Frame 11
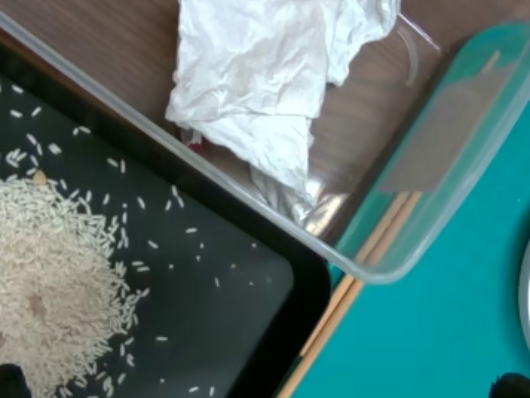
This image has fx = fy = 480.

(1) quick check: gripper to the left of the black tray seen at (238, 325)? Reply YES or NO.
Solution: NO.
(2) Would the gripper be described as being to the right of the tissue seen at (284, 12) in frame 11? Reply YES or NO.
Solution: NO.
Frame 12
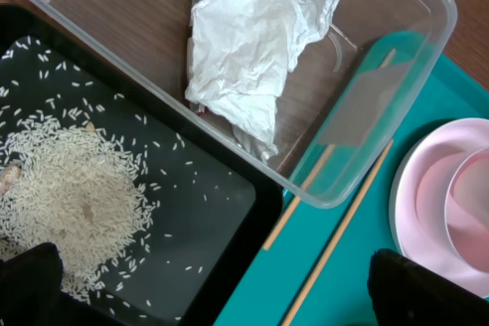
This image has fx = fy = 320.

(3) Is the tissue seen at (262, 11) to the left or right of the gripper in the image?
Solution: Right.
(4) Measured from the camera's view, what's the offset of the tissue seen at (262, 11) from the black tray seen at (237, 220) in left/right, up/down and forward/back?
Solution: Right 0.7 inches, then up 6.9 inches, then back 1.6 inches.
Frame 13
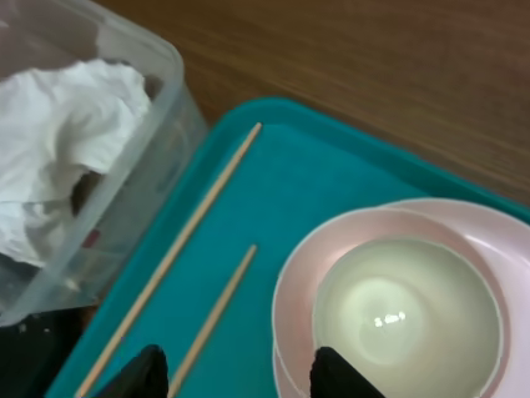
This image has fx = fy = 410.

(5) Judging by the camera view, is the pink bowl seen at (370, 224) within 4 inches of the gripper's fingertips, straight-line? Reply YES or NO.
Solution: NO.
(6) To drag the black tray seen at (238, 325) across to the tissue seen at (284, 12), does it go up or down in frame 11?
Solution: Up.
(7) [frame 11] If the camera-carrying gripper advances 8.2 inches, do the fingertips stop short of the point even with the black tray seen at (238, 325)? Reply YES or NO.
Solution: NO.
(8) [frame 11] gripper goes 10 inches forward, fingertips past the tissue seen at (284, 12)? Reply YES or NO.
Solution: YES.
